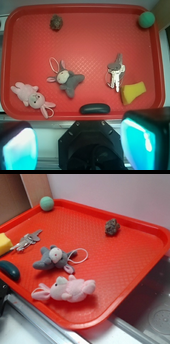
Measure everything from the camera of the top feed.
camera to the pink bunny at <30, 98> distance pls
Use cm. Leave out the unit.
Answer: 24.9
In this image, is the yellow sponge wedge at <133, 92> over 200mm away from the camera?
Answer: yes
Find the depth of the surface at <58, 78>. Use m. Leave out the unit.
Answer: 0.262
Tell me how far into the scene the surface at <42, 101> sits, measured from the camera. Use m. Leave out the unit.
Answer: 0.261
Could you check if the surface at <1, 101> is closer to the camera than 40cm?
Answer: yes
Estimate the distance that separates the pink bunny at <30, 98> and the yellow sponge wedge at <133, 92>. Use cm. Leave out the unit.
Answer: 23.5
